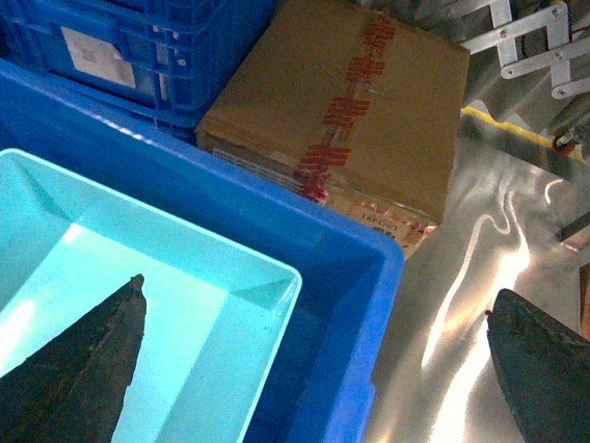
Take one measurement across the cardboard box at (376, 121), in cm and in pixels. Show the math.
Physical size ~ 36.5 cm
Endpoints: (249, 55), (452, 160)
Size in pixels = sqrt((452 - 249)**2 + (160 - 55)**2) = 229 px
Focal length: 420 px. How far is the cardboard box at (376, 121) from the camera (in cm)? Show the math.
Distance = focal length * physical size / size in pixels = 420 * 36.5 / 229 = 66.9 cm
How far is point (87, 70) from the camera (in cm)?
59.9
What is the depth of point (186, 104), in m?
0.591
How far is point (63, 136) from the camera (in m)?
0.405
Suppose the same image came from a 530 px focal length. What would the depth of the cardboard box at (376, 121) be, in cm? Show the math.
Distance = focal length * physical size / size in pixels = 530 * 36.5 / 229 = 84.5 cm
